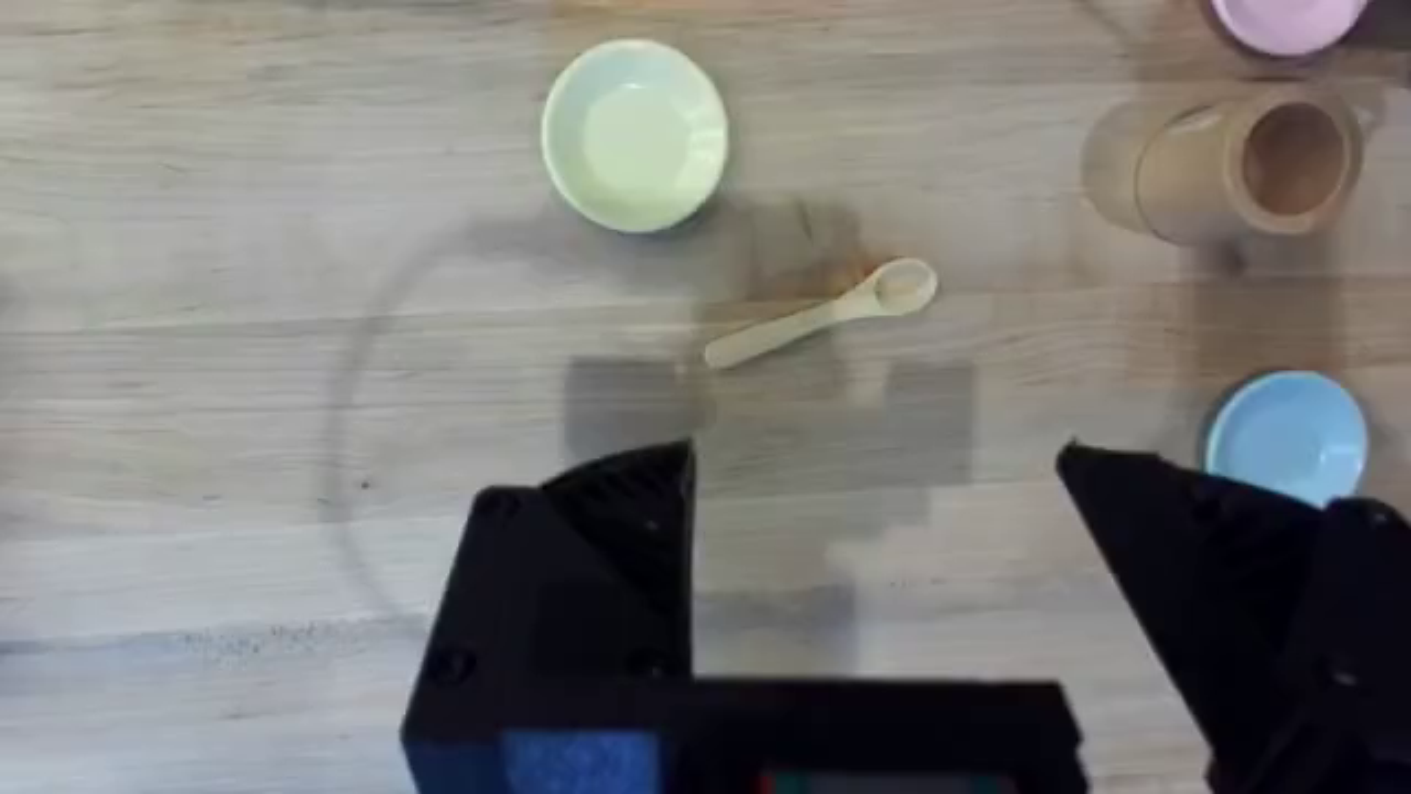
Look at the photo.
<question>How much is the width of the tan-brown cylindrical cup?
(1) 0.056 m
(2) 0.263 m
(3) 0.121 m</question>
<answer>1</answer>
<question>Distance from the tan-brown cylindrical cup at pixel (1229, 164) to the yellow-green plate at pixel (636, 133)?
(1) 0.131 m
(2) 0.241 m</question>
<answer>2</answer>
